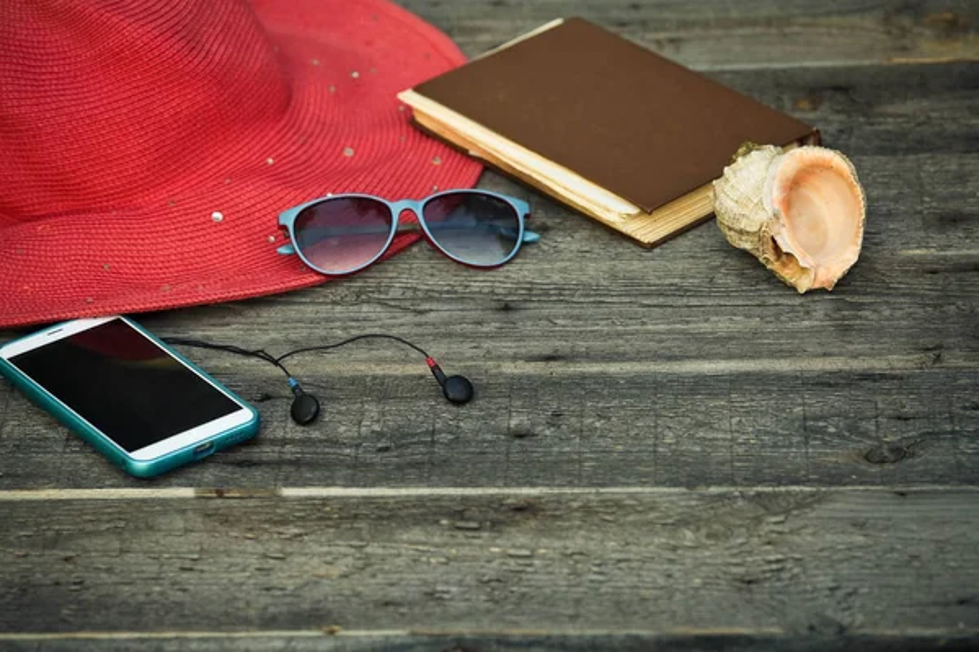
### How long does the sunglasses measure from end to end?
13.4 centimetres.

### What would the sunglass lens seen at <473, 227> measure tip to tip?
5.4 centimetres.

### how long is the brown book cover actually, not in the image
23.8 centimetres.

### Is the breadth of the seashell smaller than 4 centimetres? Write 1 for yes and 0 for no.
0

